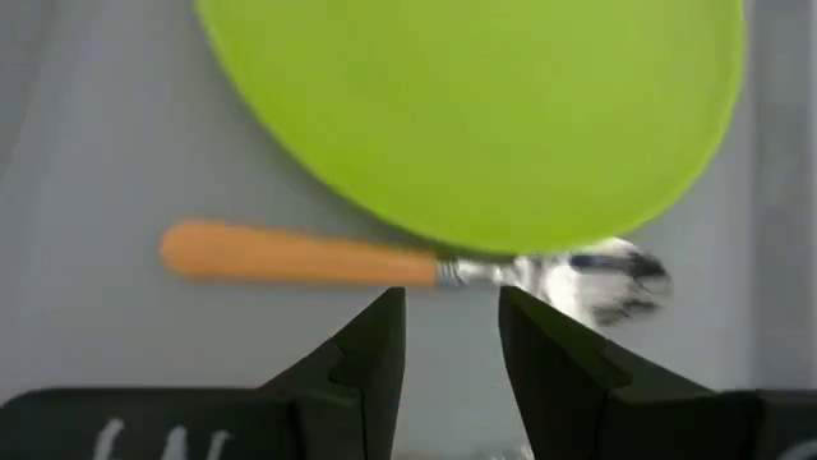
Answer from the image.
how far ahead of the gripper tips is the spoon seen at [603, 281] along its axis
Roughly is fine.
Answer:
Roughly 0.07 m.
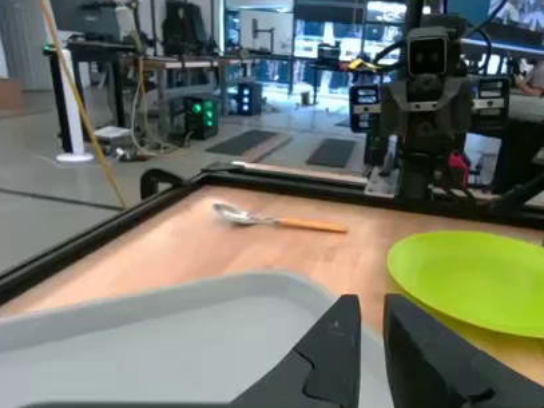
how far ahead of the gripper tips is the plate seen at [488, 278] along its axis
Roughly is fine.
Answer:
Roughly 0.38 m.
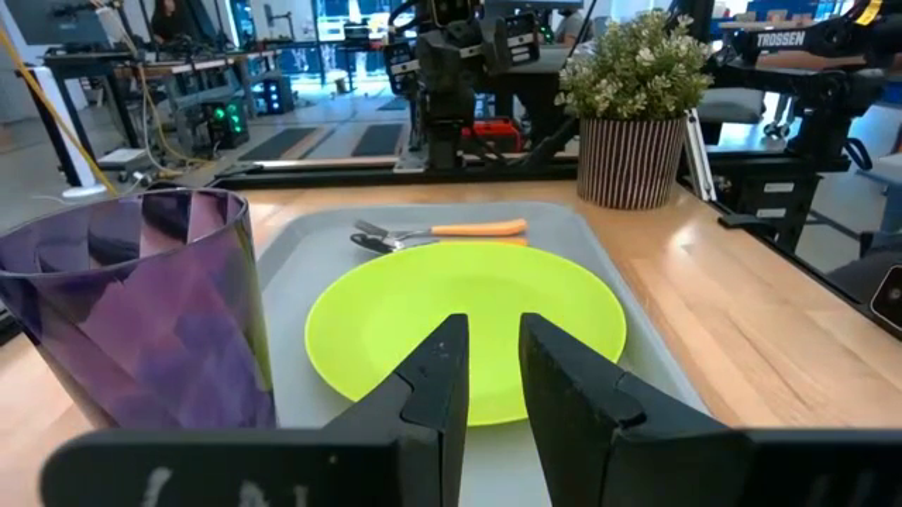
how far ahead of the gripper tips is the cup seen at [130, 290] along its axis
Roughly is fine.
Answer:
Roughly 0.04 m.
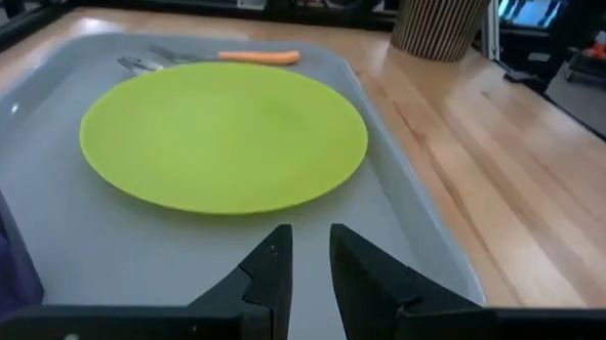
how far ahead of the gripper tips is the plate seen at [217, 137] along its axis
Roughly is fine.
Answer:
Roughly 0.19 m.
